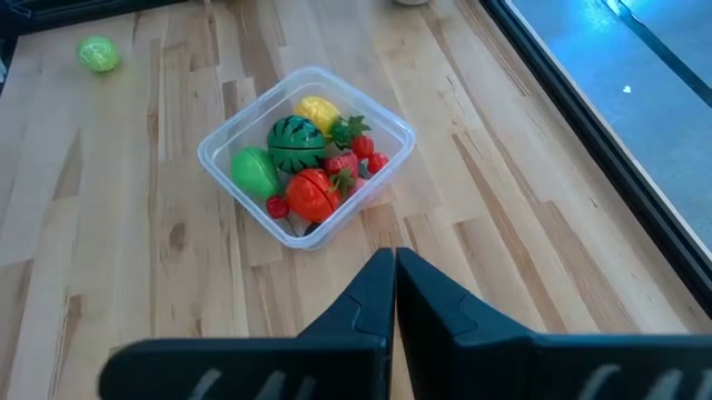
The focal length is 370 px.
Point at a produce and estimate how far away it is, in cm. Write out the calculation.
Pixel: (253, 170)
Endpoints: (241, 150), (265, 197)
Span in pixels = sqrt((265 - 241)^2 + (197 - 150)^2) = 53 px
Actual span: about 5.8 cm
Distance from the camera = focal length * actual span / span in pixels = 370 * 5.8 / 53 = 40.5 cm
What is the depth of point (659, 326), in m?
0.328
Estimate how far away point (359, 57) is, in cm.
50.5
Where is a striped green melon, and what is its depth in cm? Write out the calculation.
Pixel: (295, 138)
Endpoints: (268, 151), (322, 136)
Span in pixels = sqrt((322 - 268)^2 + (151 - 136)^2) = 56 px
Actual span: about 5.9 cm
Distance from the camera = focal length * actual span / span in pixels = 370 * 5.9 / 56 = 39.0 cm
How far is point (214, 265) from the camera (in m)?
0.374
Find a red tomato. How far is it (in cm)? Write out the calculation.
Pixel: (313, 196)
Endpoints: (293, 176), (331, 214)
Span in pixels = sqrt((331 - 293)^2 + (214 - 176)^2) = 54 px
Actual span: about 5.3 cm
Distance from the camera = focal length * actual span / span in pixels = 370 * 5.3 / 54 = 36.3 cm
